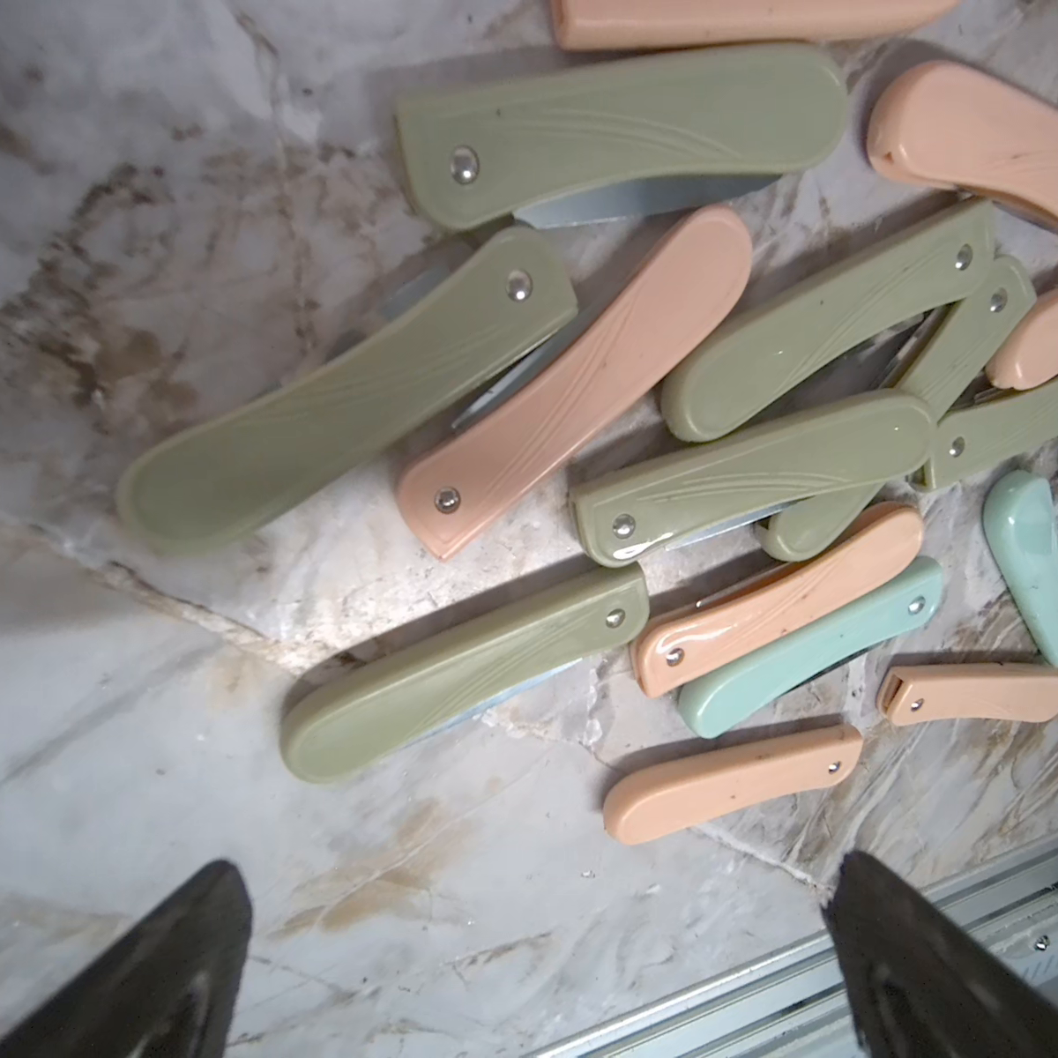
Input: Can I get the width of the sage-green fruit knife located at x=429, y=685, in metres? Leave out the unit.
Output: 0.021
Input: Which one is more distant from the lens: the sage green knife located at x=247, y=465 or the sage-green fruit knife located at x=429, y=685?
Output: sage-green fruit knife
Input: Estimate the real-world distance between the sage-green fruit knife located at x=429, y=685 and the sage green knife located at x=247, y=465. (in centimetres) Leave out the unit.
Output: 6.3
